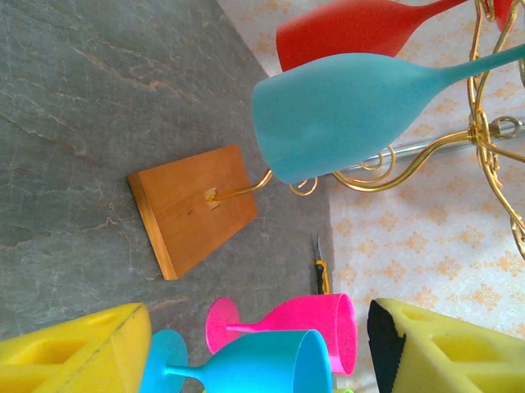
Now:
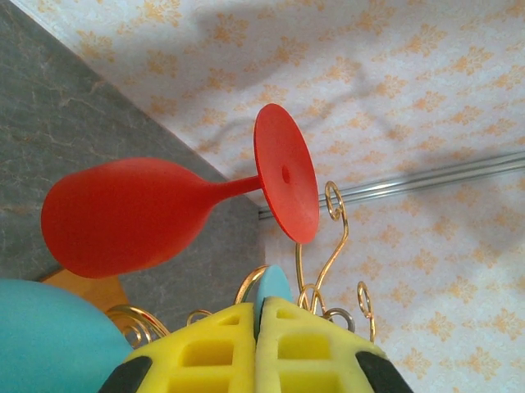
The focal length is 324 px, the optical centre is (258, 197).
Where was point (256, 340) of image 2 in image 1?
on the gripper
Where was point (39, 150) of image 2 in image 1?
[194, 55]
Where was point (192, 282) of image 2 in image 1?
[285, 204]
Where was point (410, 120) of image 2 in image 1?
hidden
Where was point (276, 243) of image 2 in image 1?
[341, 196]
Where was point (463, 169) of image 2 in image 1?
out of view
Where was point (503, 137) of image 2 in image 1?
out of view
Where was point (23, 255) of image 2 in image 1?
[189, 132]
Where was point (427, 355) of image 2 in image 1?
[498, 289]
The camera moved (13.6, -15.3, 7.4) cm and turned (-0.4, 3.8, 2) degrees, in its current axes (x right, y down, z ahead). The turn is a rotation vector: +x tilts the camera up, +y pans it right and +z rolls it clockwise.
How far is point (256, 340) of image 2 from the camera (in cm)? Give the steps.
Same point in image 1: it moves with the camera, so can't triangulate
Estimated depth ≈ 7.0 cm
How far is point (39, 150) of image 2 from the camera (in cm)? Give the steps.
Same point in image 1: (194, 55)
Lens distortion: small
Without the rotation = (194, 55) rotated by (0.4, -3.8, -2) degrees = (166, 53)
Parallax in x = 166 − 39 = 127 px
Pixels from centre = 166 − 258 = -92 px
Depth = (focal length × move right − pixels from centre × move ahead) / parallax = (324 × 13.6 − (-92) × 7.4) / 127 = (4406.4 − (-680.8)) / 127 = 5087.2 / 127 = 40.1 cm
